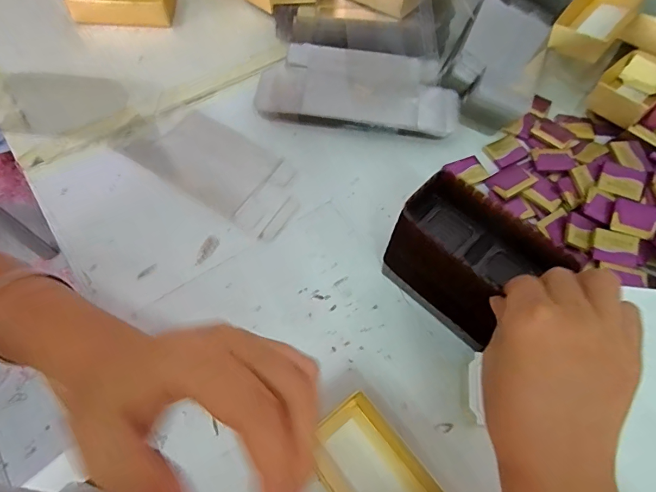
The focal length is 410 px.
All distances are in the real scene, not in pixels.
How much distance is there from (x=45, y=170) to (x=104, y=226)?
0.09m

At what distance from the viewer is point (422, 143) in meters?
0.42

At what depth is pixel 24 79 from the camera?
0.45 m

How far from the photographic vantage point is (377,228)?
1.282ft

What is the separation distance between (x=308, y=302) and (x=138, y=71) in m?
0.34

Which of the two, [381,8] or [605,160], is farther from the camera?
[381,8]

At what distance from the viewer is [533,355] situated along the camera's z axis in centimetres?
19.2

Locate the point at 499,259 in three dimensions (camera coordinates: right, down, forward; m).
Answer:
(0.121, 0.009, 0.288)

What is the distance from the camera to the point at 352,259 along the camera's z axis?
0.37 metres

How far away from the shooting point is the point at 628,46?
0.48 meters

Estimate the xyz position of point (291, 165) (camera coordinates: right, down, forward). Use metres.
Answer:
(-0.037, -0.082, 0.415)

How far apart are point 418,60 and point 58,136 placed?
0.38 m

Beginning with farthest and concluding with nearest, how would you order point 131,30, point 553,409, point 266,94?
point 131,30, point 266,94, point 553,409

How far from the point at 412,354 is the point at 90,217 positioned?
1.042 ft

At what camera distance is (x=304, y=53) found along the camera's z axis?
43.0 centimetres

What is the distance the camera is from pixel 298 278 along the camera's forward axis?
1.184ft

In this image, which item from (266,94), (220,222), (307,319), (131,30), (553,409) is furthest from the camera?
(131,30)

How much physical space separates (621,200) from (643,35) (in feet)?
0.73

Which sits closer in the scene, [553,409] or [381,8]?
[553,409]

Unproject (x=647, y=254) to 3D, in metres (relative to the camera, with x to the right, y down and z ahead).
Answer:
(0.296, 0.008, 0.377)

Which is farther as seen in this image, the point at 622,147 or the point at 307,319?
the point at 622,147

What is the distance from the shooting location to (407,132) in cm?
41.7

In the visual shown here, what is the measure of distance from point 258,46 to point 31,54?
0.26m
